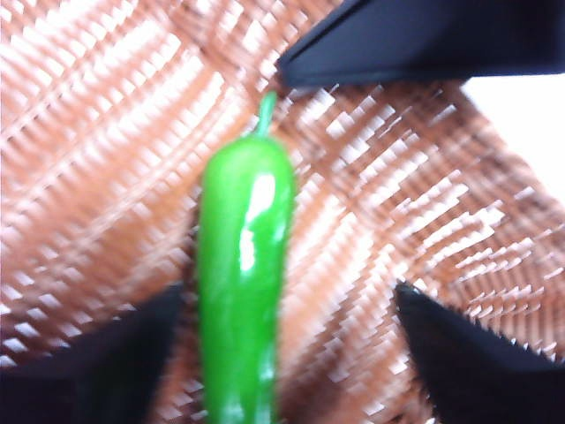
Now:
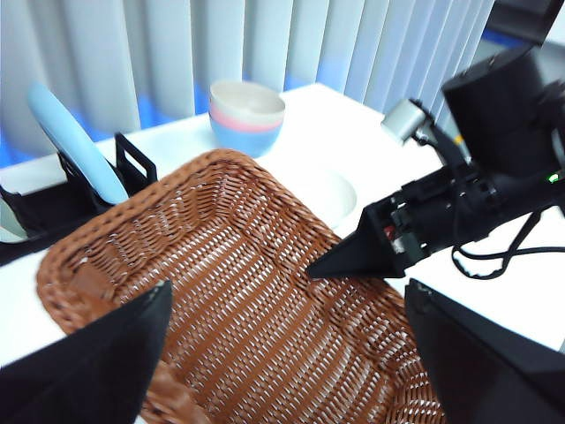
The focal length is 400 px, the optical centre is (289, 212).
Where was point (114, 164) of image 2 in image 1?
out of view
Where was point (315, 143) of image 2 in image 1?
out of view
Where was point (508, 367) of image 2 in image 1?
on the gripper
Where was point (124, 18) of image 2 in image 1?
out of view
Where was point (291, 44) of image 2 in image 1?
out of view
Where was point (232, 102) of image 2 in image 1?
out of view
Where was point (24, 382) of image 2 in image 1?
on the gripper
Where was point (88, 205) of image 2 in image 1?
out of view
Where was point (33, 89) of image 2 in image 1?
out of view
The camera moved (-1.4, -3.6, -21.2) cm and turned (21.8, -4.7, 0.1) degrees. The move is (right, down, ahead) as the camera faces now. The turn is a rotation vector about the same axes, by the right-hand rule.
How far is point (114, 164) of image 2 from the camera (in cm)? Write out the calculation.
Same point in image 1: out of view, so can't triangulate
Depth by eye ≈ 70.1 cm
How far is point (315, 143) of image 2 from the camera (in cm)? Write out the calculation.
Same point in image 1: out of view, so can't triangulate
Depth by eye ≈ 90.3 cm
